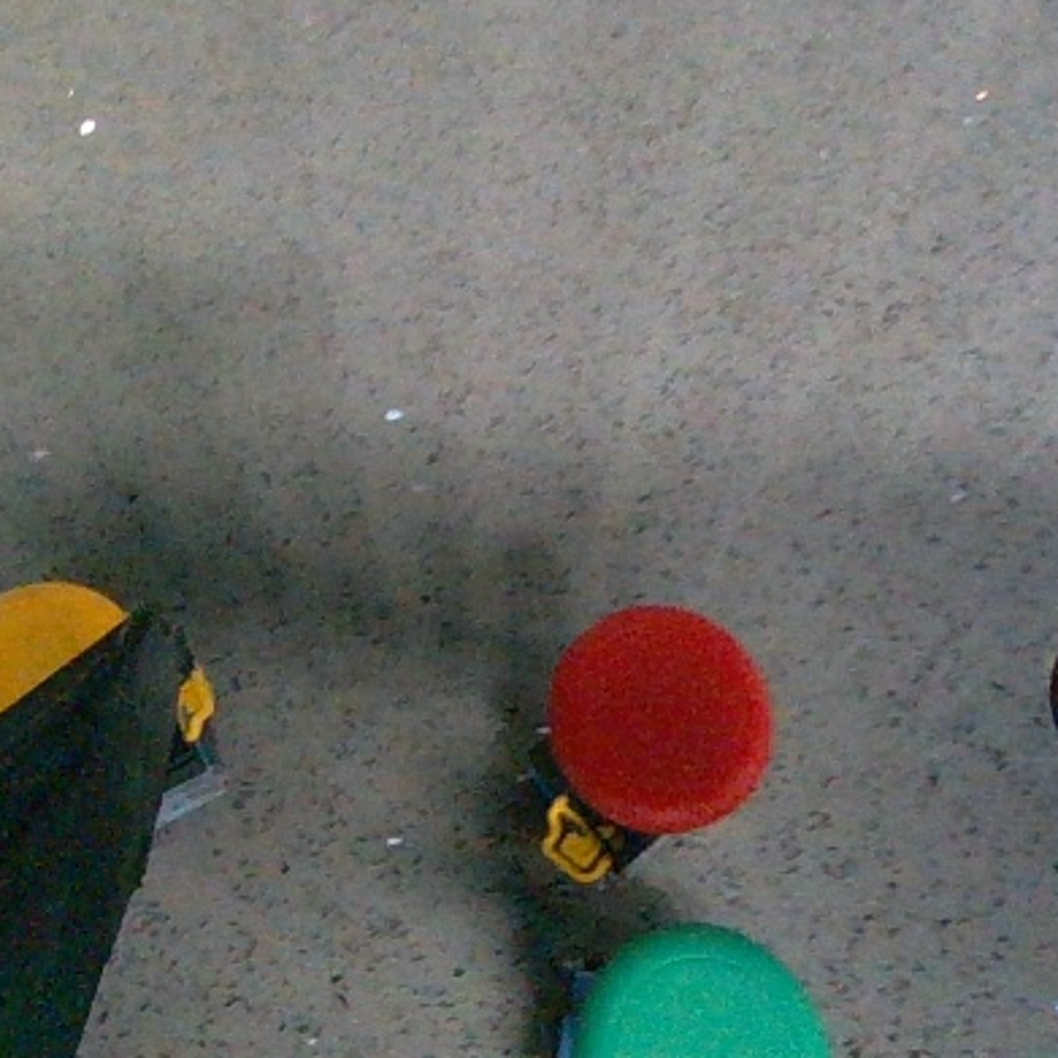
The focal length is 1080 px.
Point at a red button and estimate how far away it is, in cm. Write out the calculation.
Pixel: (658, 718)
Endpoints: (577, 637), (742, 801)
Span in pixels = √((742 - 577)² + (801 - 637)²) = 233 px
Real span ≈ 3.6 cm
Distance = focal length · real span / span in pixels = 1080 · 3.6 / 233 = 16.7 cm
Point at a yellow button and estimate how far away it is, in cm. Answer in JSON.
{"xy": [9, 661], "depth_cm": 18.2}
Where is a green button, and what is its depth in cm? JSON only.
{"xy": [699, 1002], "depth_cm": 15.0}
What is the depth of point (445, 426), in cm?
28.7
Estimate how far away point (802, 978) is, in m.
0.217
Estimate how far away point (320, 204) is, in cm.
32.6
